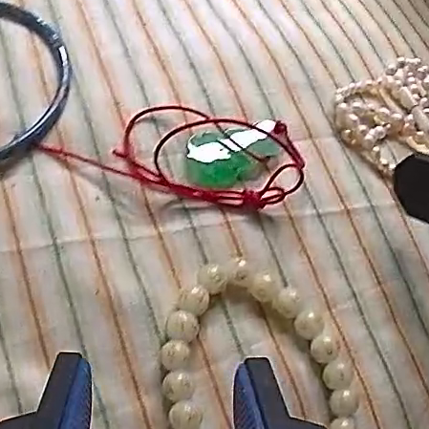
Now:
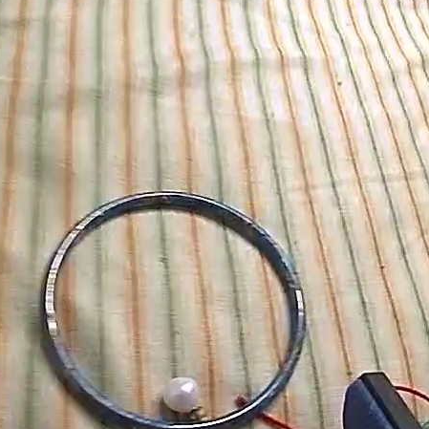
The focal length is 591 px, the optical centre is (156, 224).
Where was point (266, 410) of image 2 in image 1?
[41, 140]
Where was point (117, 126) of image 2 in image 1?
out of view
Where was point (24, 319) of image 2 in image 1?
out of view
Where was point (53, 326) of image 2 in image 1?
out of view
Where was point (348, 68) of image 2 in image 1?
out of view
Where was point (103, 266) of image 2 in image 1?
out of view
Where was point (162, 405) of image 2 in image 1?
out of view
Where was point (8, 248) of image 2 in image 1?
out of view
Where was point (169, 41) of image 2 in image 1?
out of view
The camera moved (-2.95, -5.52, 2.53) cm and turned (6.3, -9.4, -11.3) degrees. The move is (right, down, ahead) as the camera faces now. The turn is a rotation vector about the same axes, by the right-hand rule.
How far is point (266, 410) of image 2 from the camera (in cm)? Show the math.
Match in image 1: (41, 140)
Lens distortion: too large to triangulate
Depth by eye ≈ 14.1 cm
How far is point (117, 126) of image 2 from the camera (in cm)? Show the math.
Match in image 1: out of view, so can't triangulate
Depth by eye ≈ 18.1 cm
